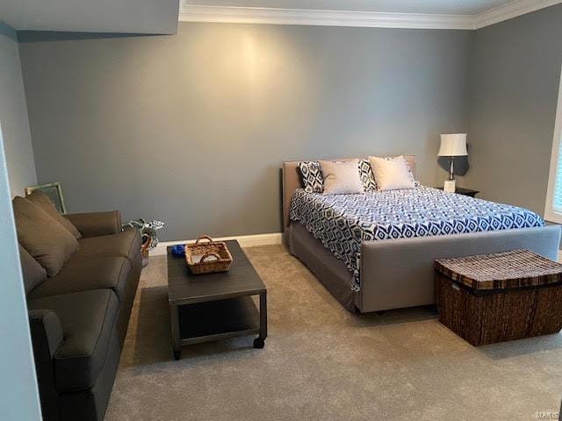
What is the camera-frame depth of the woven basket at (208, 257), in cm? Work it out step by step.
Opposite edges: (184, 256), (232, 256)
Real size parallel to the image plane ~ 31.1 cm
Apparent size = 232 - 184 = 48 px
Focal length ~ 410 px
Distance from the camera = focal length * real size / apparent size = 410 * 31.1 / 48 = 265.6 cm
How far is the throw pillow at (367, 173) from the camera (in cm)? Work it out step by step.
Opposite edges: (362, 159), (370, 190)
Real size parallel to the image plane ~ 35.7 cm
Apparent size = sqrt((370 - 362)**2 + (190 - 159)**2) = 32 px
Distance from the camera = focal length * real size / apparent size = 410 * 35.7 / 32 = 457.4 cm
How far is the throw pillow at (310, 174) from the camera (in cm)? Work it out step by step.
Opposite edges: (308, 161), (315, 192)
Real size parallel to the image plane ~ 34.2 cm
Apparent size = sqrt((315 - 308)**2 + (192 - 161)**2) = 32 px
Distance from the camera = focal length * real size / apparent size = 410 * 34.2 / 32 = 438.2 cm
